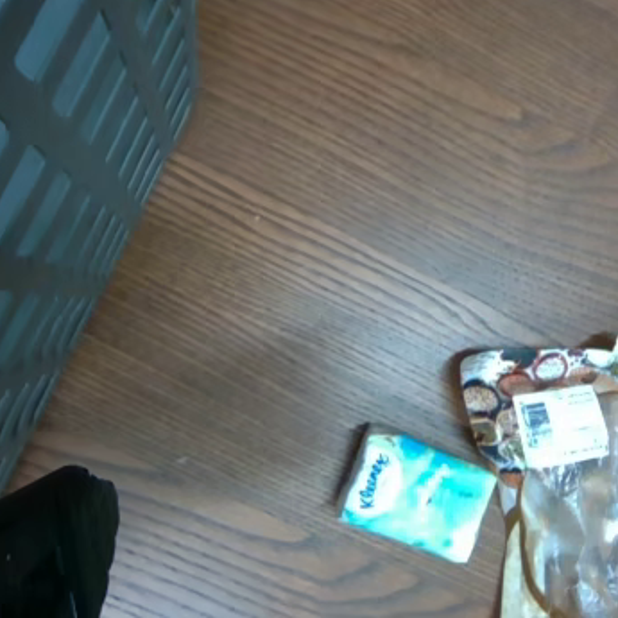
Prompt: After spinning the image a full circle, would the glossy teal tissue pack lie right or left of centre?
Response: Right.

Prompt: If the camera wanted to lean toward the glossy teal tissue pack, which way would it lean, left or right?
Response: Right.

